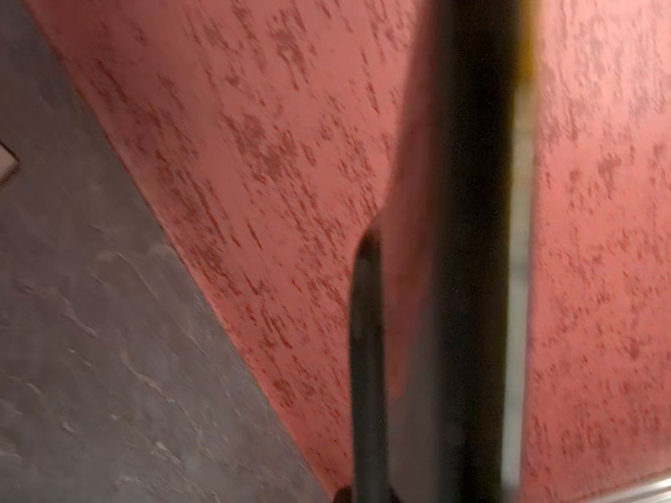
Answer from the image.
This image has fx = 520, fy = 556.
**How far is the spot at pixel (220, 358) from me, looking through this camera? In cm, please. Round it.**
54

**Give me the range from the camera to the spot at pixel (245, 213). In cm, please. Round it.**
53

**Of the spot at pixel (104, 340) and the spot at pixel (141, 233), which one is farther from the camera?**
spot at pixel (141, 233)

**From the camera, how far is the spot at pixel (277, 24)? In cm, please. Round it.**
43

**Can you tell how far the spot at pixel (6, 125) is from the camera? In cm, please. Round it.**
35

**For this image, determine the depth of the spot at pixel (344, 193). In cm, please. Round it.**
52

